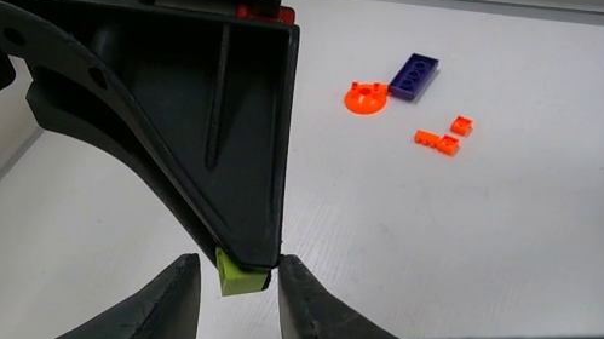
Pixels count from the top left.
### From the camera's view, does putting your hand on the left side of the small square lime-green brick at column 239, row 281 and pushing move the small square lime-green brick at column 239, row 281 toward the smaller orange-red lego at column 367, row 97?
Yes

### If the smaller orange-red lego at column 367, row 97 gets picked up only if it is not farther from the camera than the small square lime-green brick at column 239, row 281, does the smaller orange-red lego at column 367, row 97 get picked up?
No

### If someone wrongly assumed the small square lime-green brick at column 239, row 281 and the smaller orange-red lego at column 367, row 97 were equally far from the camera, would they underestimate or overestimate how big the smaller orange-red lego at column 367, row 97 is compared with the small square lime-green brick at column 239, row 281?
Underestimate

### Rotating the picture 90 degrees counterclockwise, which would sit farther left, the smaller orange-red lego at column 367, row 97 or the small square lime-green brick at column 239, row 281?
The smaller orange-red lego

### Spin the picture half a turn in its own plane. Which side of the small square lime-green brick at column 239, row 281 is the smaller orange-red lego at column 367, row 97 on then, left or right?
Left

